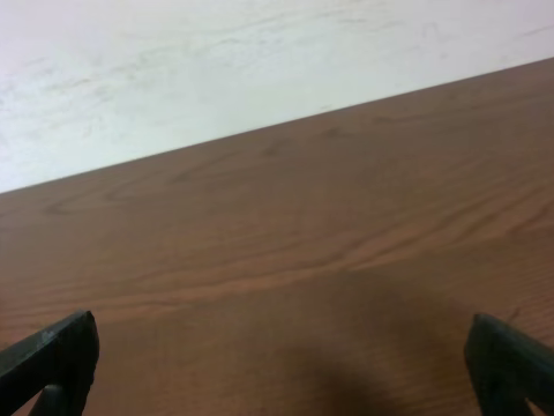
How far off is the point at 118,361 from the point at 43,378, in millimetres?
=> ~259 millimetres
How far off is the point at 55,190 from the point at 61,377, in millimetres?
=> ~608 millimetres
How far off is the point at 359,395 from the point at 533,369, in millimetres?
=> ~191 millimetres
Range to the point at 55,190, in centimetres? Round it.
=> ~60 centimetres
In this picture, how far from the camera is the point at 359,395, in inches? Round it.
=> ~9 inches
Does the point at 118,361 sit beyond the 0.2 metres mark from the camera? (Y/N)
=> Y
